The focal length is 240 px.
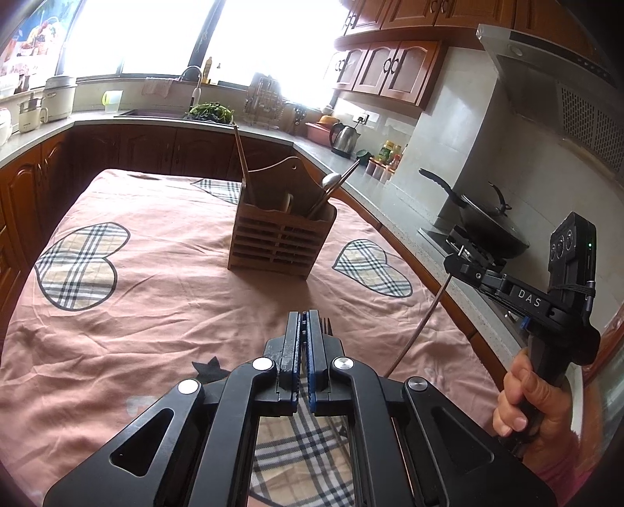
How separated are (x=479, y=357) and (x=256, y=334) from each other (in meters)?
0.50

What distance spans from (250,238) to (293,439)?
276 mm

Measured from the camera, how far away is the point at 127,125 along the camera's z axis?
36.51 inches

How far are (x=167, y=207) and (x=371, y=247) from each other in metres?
0.49

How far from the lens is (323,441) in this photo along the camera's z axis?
201 mm

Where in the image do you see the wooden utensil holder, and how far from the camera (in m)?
(279, 238), 0.362 m

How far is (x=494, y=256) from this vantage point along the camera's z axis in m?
0.61

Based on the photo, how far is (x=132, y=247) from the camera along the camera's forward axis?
0.32 m

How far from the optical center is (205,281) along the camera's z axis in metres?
0.33

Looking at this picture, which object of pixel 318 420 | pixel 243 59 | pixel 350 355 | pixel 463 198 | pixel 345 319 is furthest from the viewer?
pixel 243 59

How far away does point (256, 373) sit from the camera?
72 millimetres

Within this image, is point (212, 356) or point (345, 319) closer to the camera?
point (212, 356)

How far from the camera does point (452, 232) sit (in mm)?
713

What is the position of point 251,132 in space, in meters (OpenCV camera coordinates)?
(-0.285, -0.724, 1.267)

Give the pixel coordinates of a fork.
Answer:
(326, 325)

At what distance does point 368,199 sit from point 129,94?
1841 millimetres

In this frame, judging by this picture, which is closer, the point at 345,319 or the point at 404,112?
the point at 345,319

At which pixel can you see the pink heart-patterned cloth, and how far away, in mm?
(156, 296), 275 mm

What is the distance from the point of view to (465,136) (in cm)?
71.2

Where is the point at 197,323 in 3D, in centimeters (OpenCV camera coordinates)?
(-12.7, 8.4, 27.1)
